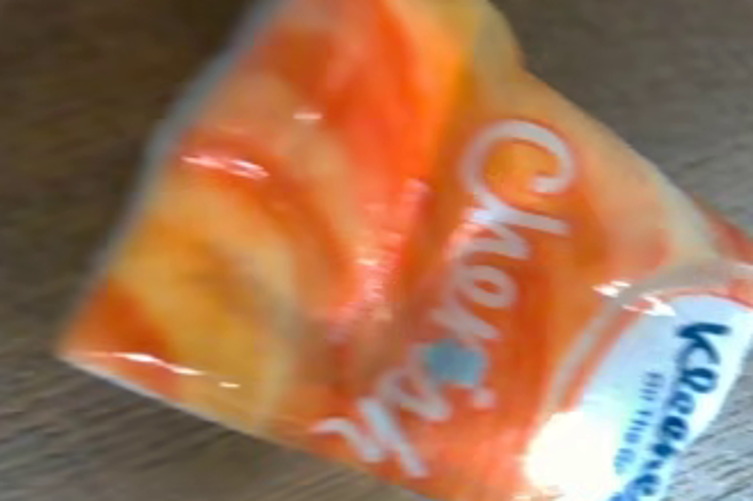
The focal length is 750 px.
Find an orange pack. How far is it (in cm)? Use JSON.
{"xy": [417, 287], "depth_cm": 7.8}
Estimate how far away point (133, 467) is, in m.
0.107
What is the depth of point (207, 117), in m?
0.071
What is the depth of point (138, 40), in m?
0.091
